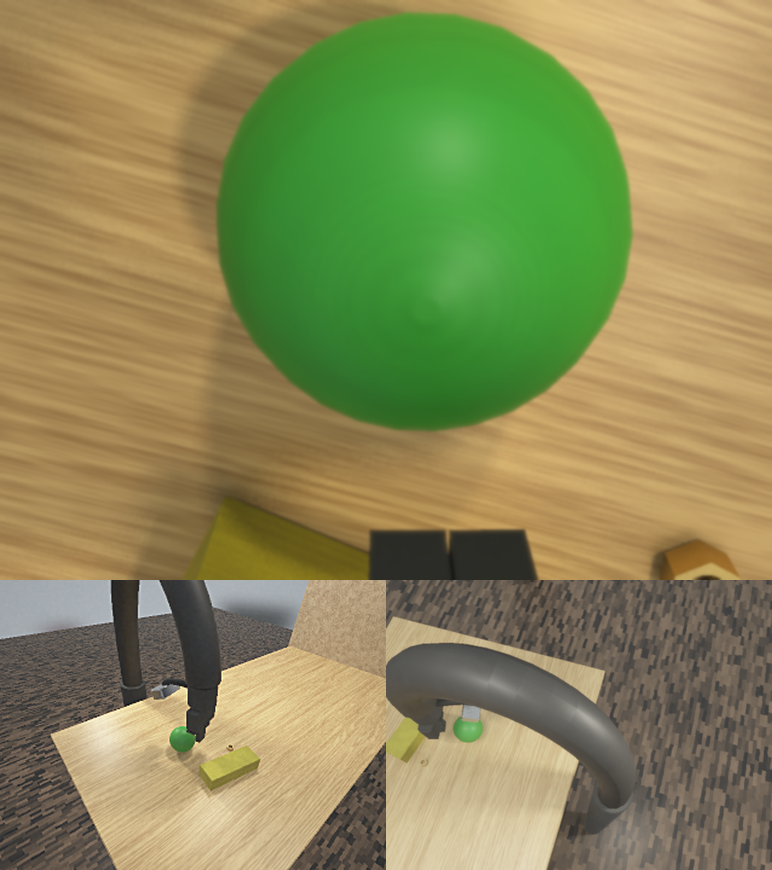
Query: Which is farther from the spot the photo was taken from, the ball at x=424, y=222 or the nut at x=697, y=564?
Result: the nut
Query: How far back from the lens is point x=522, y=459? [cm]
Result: approx. 18.1 cm
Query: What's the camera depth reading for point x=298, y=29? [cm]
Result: approx. 14.3 cm
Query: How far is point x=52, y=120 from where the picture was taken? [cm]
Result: approx. 15.1 cm
